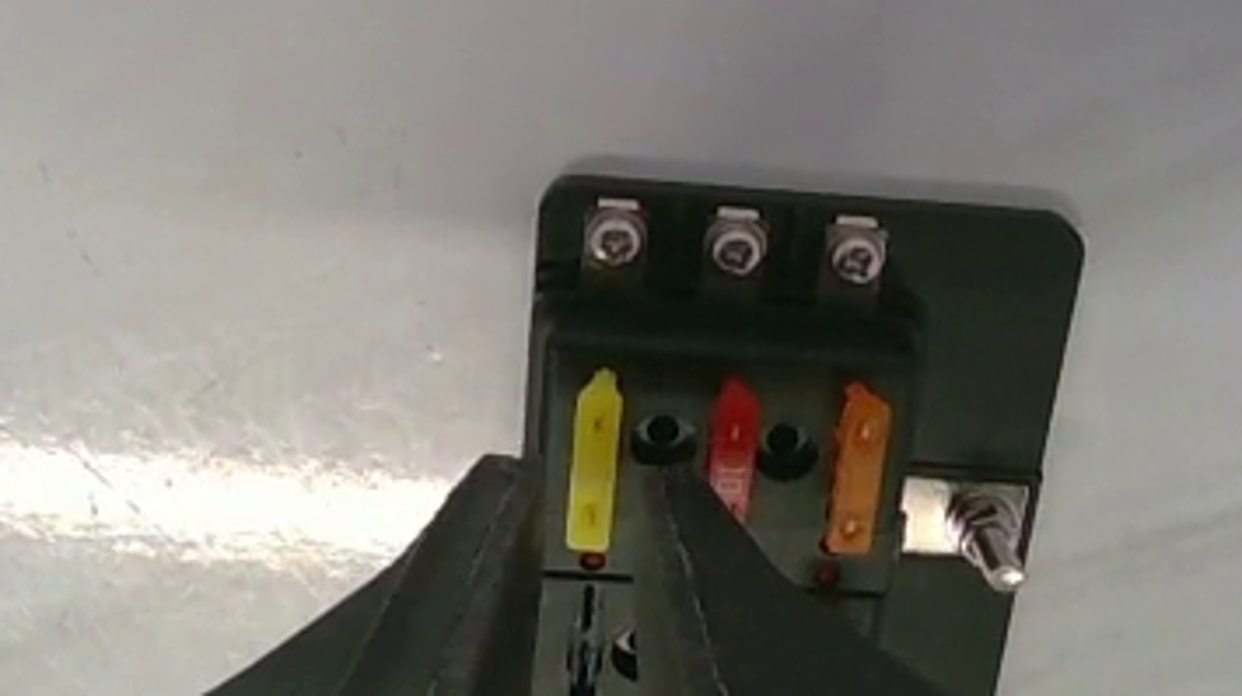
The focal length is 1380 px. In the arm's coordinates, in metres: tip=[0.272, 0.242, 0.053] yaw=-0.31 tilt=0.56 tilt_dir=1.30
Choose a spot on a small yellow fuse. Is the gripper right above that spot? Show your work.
Small yellow fuse: at (596, 410)
Spot straight below the gripper: (571, 407)
Offset right in the image: about 0.003 m
Offset up in the image: about 0.000 m
Image right, in the arm's axes = (cos(yaw), sin(yaw)) = (cos(-0.31), sin(-0.31)) = (0.952, -0.305)
Image up, in the arm's axes = (-sin(yaw), cos(yaw)) = (0.305, 0.952)
Move = offset right * image right + offset up * image up = 0.003 * (0.952, -0.305) + 0.000 * (0.305, 0.952) = (0.003, -0.001) m
Goal = tip + move = (0.272, 0.242) + (0.003, -0.001) = (0.275, 0.241) m
Length of the move = sqrt(0.003^2 + (-0.001)^2) = 0.003 m
Lined up (within 0.02 m)? 0.003 < 0.02, so yes
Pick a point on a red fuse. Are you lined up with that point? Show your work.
Red fuse: at (729, 456)
Spot straight below the gripper: (571, 407)
Offset right in the image: about 0.020 m
Offset up in the image: about -0.003 m
Image right, in the arm's axes = (cos(yaw), sin(yaw)) = (cos(-0.31), sin(-0.31)) = (0.952, -0.305)
Image up, in the arm's axes = (-sin(yaw), cos(yaw)) = (0.305, 0.952)
Move = offset right * image right + offset up * image up = 0.020 * (0.952, -0.305) + (-0.003) * (0.305, 0.952) = (0.018, -0.009) m
Goal = tip + move = (0.272, 0.242) + (0.018, -0.009) = (0.290, 0.233) m
Length of the move = sqrt(0.018^2 + (-0.009)^2) = 0.02012 m
Lined up (within 0.02 m)? 0.02012 >= 0.02, so no
